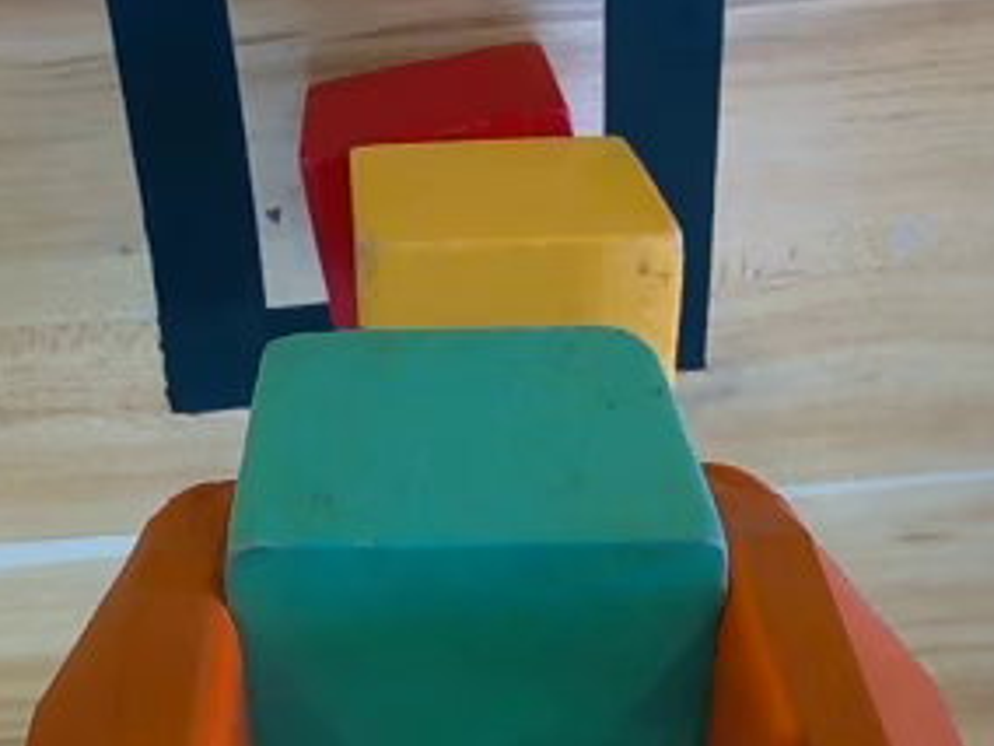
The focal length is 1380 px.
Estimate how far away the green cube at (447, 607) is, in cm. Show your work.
True size ≈ 4.0 cm
Endpoints: (232, 607), (719, 607)
Size in the image = 719 − 232 = 487 px
Depth = focal length × true size / size in the image = 1380 × 4.0 / 487 = 11.3 cm
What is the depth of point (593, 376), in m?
0.13
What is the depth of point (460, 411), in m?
0.13
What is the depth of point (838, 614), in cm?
11.1
